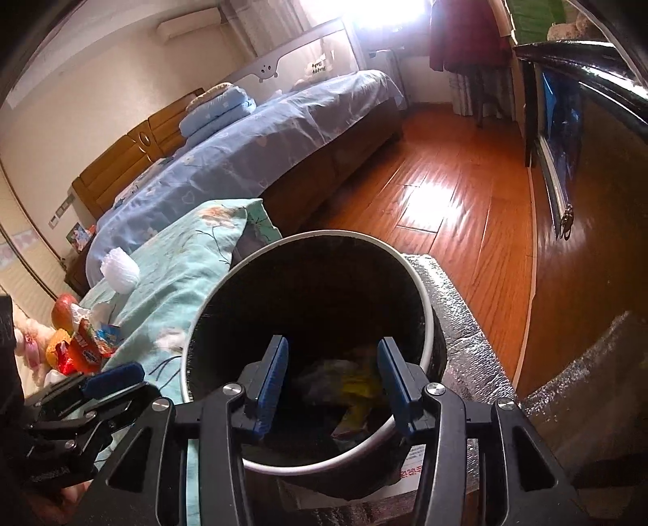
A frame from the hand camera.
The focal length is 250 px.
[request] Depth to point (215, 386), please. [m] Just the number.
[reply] 0.185
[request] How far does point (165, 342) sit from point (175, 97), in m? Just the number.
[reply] 3.033
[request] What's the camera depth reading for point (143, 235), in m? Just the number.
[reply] 0.506
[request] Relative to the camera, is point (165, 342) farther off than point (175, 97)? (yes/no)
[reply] No
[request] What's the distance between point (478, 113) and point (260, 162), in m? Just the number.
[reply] 1.773
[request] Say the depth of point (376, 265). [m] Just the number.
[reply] 0.213
